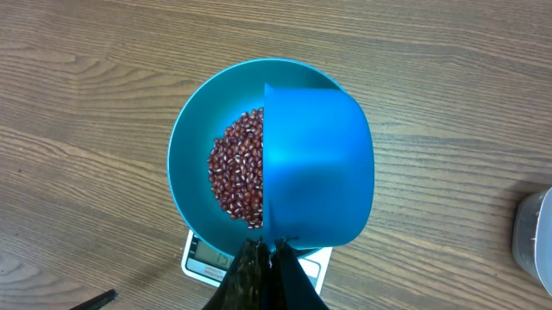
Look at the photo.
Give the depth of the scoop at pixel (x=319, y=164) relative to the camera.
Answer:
0.097 metres
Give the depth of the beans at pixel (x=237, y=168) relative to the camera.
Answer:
0.270 metres
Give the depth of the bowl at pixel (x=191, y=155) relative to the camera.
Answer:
0.263 metres
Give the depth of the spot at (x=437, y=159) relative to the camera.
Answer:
0.300 metres
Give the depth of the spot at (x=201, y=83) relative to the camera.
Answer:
0.356 metres
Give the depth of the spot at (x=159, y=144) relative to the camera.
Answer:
0.352 metres
